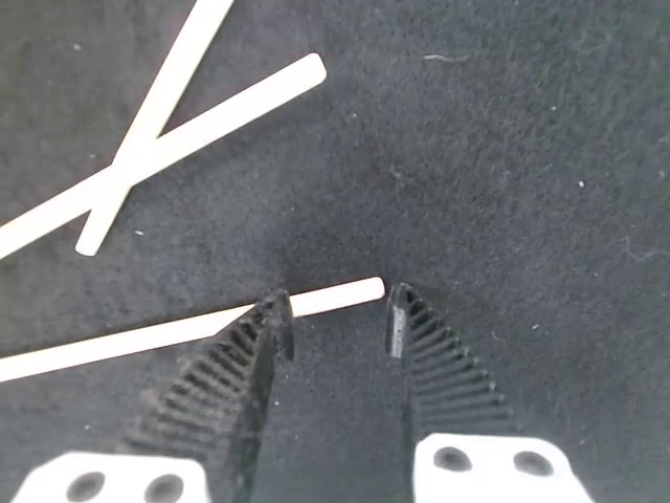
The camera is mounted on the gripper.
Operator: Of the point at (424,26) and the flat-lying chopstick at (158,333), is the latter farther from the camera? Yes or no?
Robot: yes
